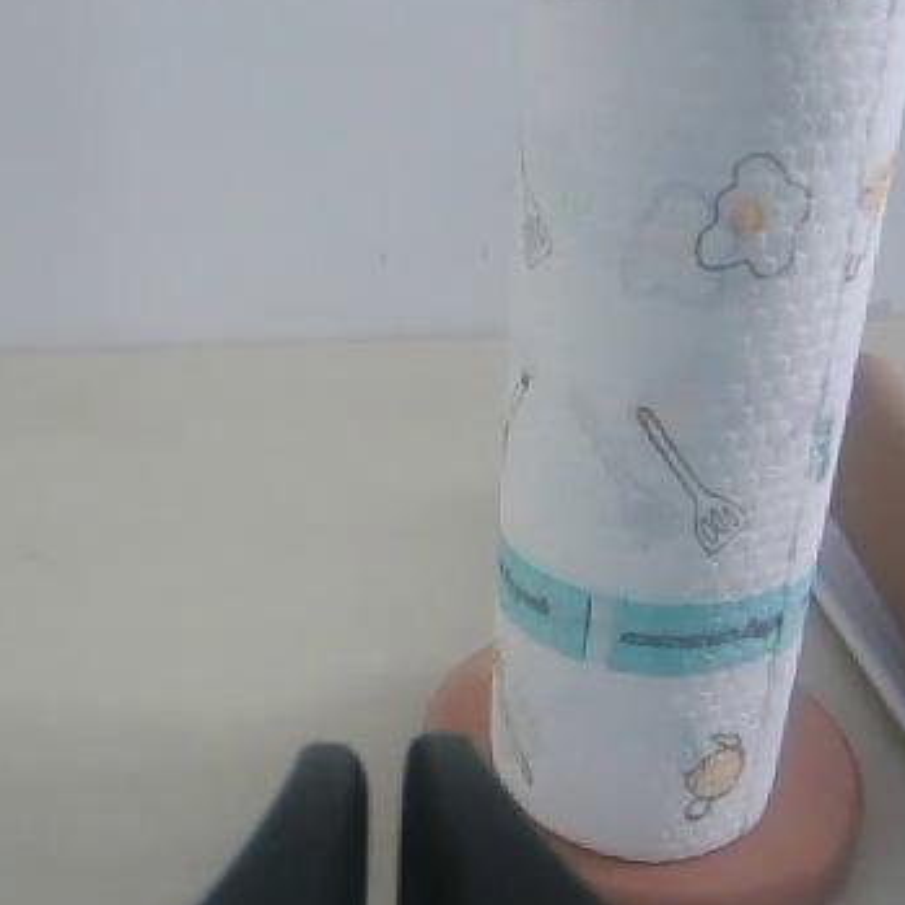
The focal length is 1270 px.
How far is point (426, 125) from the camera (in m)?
0.622
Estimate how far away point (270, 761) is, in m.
0.404
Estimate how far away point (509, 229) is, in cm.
65.7
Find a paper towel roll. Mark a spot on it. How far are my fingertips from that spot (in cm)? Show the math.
Where the fingertips would meet: at (401, 889), depth ~ 12.0 cm
Paper towel roll: at (704, 374), depth ~ 25.1 cm
Ahead = object depth - fingertip depth = 25.1 - 12.0 = 13.1 cm
Right of the fingertips ~ 6.1 cm
Down from the fingertips ~ -6.6 cm
Straight-line distance = sqrt(ahead**2 + right**2 + down**2) = sqrt(13.1**2 + 6.1**2 + (-6.6)**2) = 15.9 cm
